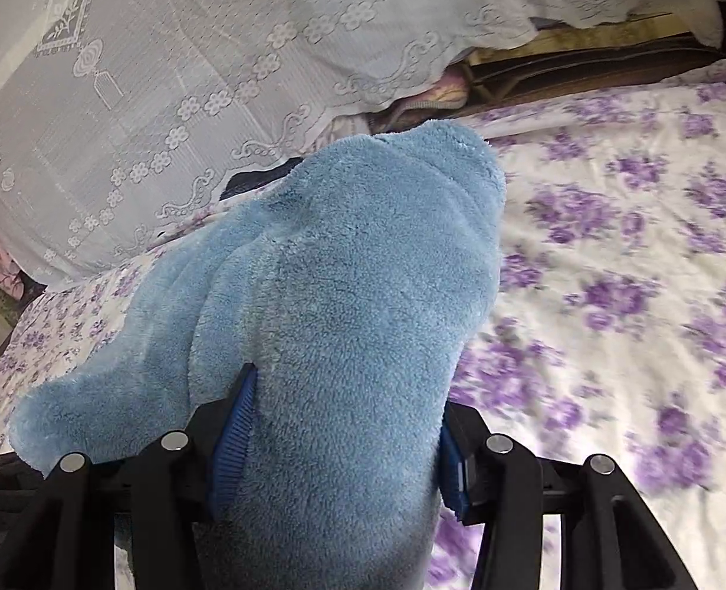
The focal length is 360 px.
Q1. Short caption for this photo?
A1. Gripper holding fuzzy blue fabric

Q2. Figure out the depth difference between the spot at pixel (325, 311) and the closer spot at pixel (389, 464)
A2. 2.4cm

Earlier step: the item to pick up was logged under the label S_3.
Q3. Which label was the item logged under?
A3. The item was logged under the label S_3.

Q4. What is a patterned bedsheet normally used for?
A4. It is used to cover a mattress or bed.

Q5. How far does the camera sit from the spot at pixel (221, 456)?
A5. 7.7cm

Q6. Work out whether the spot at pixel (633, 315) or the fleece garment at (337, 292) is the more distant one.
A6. The spot at pixel (633, 315)

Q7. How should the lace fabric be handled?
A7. Gently, without snagging or pulling it

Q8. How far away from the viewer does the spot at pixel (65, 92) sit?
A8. 46.9cm

